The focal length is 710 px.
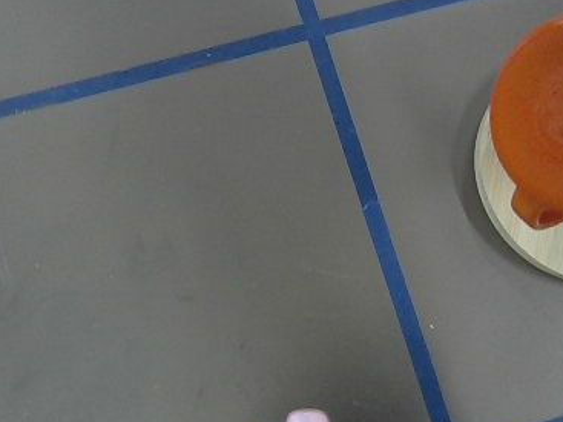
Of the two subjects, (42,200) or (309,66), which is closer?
(42,200)

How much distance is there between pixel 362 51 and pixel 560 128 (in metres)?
0.176

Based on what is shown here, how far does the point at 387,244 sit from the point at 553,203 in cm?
13.9

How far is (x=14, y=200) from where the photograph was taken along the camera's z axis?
1.208 feet

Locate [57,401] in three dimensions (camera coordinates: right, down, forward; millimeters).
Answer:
(-112, 95, 352)

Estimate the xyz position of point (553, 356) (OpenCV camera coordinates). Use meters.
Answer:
(0.140, 0.076, 0.377)

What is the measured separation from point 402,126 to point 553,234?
9.5 centimetres

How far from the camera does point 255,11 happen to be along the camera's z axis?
39.9 cm

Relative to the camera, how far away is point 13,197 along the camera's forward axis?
36.8 centimetres

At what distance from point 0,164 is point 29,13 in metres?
0.087

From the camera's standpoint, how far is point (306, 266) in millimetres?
375

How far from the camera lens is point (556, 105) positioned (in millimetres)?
241

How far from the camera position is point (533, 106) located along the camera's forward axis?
0.247 metres

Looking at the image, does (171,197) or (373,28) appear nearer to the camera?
(171,197)

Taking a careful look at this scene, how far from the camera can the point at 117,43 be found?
15.31 inches

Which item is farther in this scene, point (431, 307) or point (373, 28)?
point (373, 28)

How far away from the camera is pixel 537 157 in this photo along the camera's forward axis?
9.79 inches

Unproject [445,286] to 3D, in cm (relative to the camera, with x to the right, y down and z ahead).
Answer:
(8.6, 3.9, 37.9)

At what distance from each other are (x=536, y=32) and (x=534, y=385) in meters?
0.204

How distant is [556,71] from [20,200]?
264 millimetres

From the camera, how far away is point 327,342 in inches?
14.50
